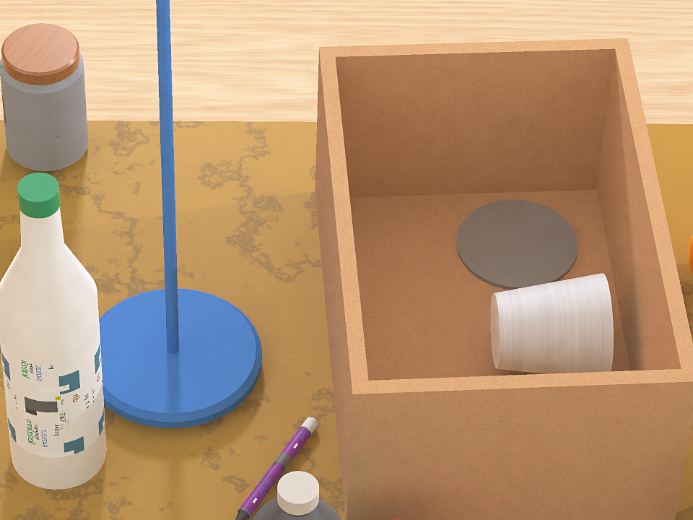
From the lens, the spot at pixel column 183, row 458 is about 2.18 m away.
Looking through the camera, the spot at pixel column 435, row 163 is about 2.36 m away.
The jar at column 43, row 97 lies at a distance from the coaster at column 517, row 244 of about 0.42 m.
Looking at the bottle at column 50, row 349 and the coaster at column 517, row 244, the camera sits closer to the bottle.
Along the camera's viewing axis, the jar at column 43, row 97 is 2.33 m out.
